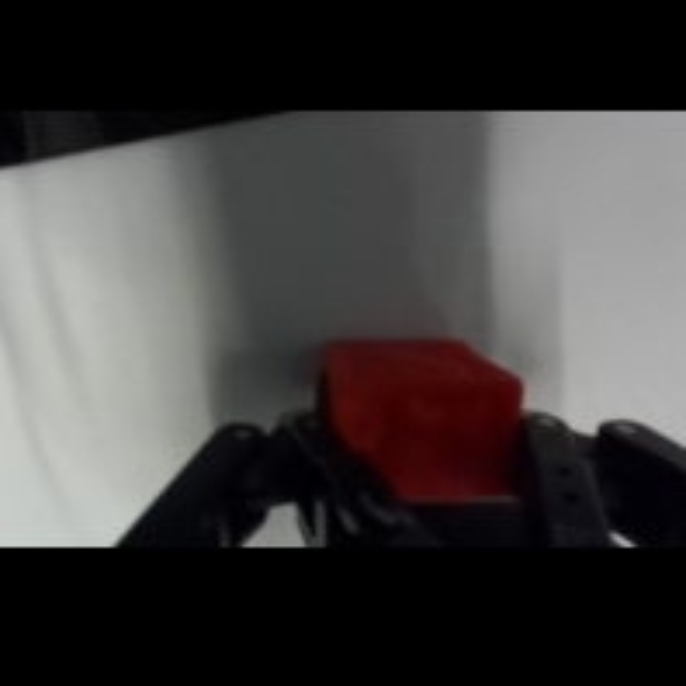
Guess how far the spot at pixel (67, 427) is from the lens.
about 6.6 inches
Tell me if the spot at pixel (396, 400) is nearer to the camera than 7 inches.
yep
Length of the straight line joining the spot at pixel (618, 233) and the spot at pixel (39, 424)?
about 9.7 inches
